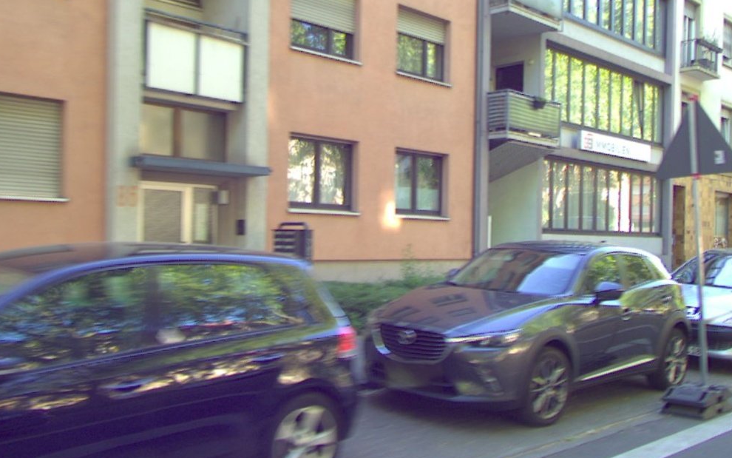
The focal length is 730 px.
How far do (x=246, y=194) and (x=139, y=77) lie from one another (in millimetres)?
2651

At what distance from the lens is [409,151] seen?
16.3m

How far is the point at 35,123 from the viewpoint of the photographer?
999cm

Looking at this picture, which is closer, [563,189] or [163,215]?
[163,215]

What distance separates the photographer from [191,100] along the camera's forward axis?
11934 mm

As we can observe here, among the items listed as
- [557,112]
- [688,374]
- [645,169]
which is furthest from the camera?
[645,169]

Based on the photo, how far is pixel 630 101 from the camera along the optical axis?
77.6 feet

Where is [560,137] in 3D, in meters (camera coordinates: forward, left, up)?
(20.14, -5.09, 2.34)

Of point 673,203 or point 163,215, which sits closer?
point 163,215

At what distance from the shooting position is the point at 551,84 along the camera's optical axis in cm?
2030

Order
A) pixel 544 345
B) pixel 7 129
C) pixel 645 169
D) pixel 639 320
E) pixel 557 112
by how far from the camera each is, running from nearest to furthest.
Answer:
pixel 544 345 → pixel 639 320 → pixel 7 129 → pixel 557 112 → pixel 645 169

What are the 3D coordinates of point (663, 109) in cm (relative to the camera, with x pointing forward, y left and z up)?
(2520, -963, 374)

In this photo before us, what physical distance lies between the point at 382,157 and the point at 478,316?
29.6 feet

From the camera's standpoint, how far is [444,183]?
54.7ft

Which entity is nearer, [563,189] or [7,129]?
[7,129]

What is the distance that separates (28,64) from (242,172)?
3.84 meters

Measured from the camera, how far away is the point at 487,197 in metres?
17.4

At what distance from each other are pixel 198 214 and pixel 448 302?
266 inches

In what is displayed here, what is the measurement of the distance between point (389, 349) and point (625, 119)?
1889cm

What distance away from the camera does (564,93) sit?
820 inches

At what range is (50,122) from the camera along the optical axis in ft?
33.3

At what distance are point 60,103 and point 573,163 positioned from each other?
14988mm

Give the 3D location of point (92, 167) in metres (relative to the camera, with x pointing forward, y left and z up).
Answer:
(10.47, 4.04, 0.87)
